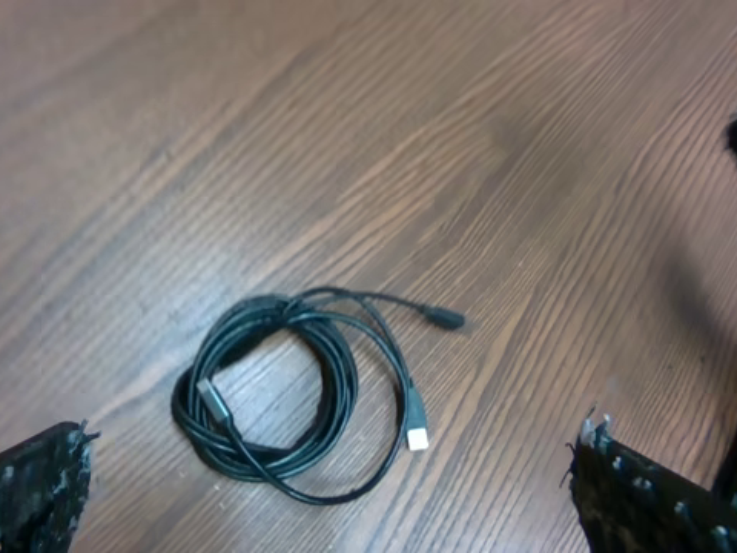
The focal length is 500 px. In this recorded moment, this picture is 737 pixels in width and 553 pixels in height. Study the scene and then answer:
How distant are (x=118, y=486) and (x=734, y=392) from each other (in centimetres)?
48.8

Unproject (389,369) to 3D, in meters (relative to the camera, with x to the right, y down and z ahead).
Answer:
(0.014, 0.066, 0.358)

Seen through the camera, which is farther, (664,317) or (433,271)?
(664,317)

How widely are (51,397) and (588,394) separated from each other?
38.1cm

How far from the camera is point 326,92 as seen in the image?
1.384ft

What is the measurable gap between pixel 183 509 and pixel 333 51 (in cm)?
37.8

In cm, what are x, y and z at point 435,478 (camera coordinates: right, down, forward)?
(4.5, 13.8, 34.3)

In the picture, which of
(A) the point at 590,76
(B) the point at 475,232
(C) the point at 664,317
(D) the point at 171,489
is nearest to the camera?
(D) the point at 171,489

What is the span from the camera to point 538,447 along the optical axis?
373mm

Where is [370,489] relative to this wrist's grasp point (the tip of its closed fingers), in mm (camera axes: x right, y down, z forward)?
(8, 101, 221)

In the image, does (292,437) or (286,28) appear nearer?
(292,437)

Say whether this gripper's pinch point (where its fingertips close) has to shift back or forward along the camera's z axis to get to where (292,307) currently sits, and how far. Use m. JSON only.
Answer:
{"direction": "forward", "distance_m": 0.231}

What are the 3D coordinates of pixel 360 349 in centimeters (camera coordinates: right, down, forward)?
(-0.6, 5.2, 35.7)

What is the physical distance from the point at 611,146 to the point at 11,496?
543 mm

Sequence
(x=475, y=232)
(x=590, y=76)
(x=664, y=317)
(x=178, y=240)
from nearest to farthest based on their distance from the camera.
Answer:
(x=178, y=240)
(x=475, y=232)
(x=664, y=317)
(x=590, y=76)

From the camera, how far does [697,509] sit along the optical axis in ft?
0.222

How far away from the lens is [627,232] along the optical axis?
1.535ft

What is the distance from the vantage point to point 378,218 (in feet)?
1.300

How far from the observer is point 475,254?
41.2 centimetres

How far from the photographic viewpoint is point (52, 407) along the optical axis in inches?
11.29

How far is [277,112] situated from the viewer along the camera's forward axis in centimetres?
40.1

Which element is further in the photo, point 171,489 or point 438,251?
point 438,251

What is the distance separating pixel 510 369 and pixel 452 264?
92 millimetres

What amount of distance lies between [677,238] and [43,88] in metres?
0.555

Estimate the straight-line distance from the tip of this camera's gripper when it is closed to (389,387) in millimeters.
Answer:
263

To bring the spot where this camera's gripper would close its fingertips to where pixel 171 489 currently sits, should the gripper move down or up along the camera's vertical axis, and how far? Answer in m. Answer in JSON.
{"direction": "down", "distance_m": 0.094}

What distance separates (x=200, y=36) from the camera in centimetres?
40.4
